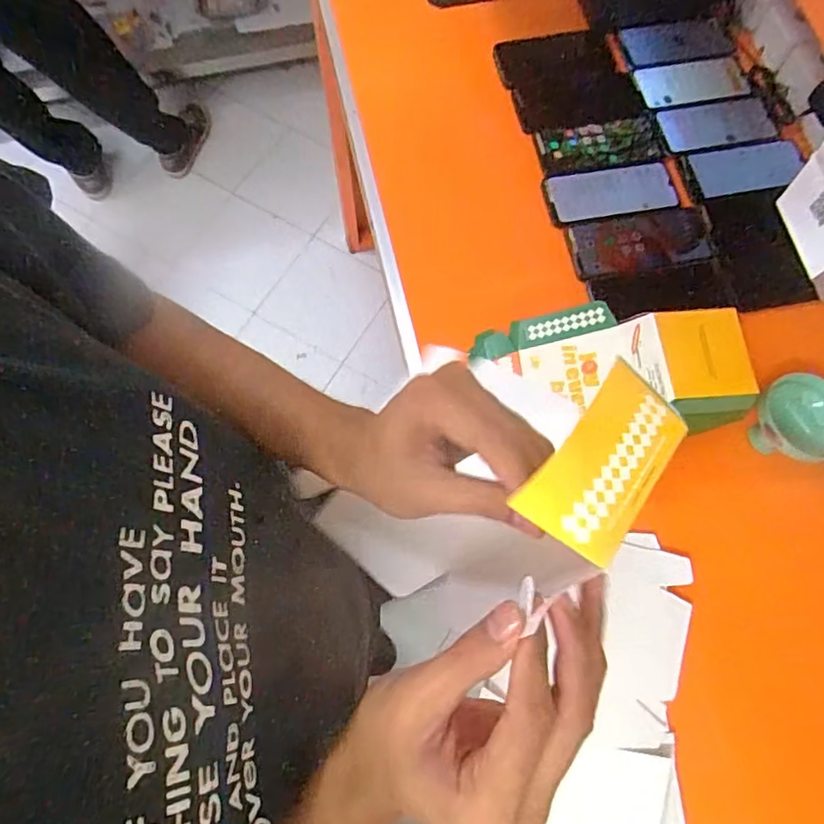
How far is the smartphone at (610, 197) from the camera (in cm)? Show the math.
Edge pixels: (547, 202), (670, 183)
Real size parallel to the image plane ≈ 15.8 cm
Apparent size = √((670 − 547)² + (202 − 183)²) = 124 px
Focal length ≈ 580 px
Distance from the camera = focal length × real size ÷ apparent size = 580 × 15.8 ÷ 124 = 73.9 cm
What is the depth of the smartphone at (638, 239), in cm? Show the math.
Edge pixels: (570, 256), (710, 233)
Real size parallel to the image plane ≈ 17.5 cm
Apparent size = √((710 − 570)² + (256 − 233)²) = 142 px
Distance from the camera = focal length × real size ÷ apparent size = 580 × 17.5 ÷ 142 = 71.5 cm
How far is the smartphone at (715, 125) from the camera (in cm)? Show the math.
Edge pixels: (662, 134), (769, 118)
Real size parallel to the image plane ≈ 14.4 cm
Apparent size = √((769 − 662)² + (134 − 118)²) = 108 px
Distance from the camera = focal length × real size ÷ apparent size = 580 × 14.4 ÷ 108 = 77.3 cm
